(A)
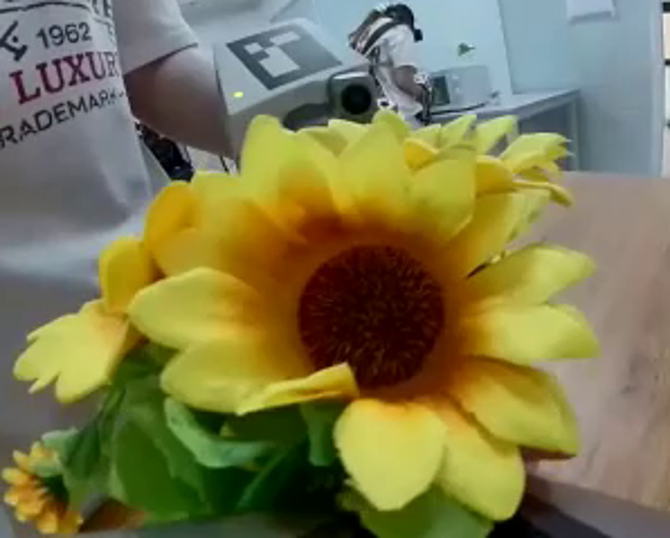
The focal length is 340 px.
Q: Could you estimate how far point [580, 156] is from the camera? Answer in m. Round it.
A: Roughly 1.99 m from the viewpoint.
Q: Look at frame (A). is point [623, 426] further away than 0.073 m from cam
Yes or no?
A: Yes
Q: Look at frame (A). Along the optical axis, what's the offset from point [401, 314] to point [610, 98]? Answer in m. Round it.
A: Roughly 1.54 m farther from the camera.
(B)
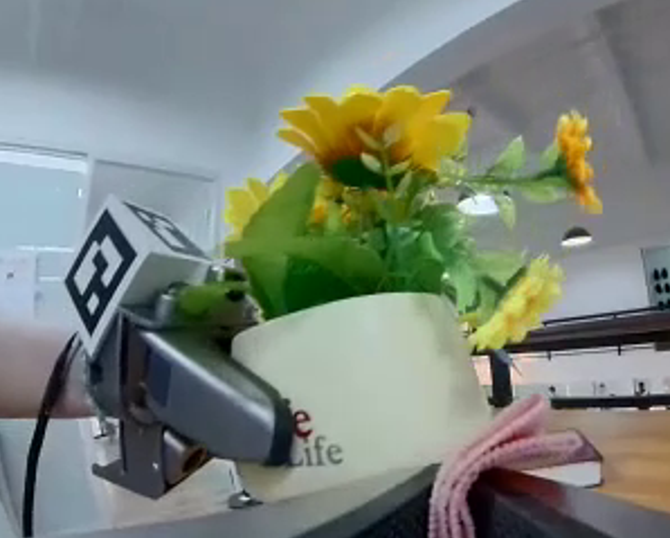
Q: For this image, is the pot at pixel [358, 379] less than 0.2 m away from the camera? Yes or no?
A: Yes
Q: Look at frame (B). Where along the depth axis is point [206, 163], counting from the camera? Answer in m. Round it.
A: Roughly 2.74 m from the viewpoint.
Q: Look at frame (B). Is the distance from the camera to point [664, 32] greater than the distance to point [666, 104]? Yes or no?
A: No
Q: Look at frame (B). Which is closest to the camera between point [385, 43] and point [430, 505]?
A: Should be point [430, 505].
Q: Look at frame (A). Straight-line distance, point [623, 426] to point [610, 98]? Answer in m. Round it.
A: Close to 2.51 m.
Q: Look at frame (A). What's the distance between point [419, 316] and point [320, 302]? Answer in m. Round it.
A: Just about 0.03 m.
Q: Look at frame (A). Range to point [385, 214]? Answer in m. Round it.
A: I'd say 0.10 m.
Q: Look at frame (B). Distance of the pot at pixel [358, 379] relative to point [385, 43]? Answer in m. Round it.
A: 1.84 m
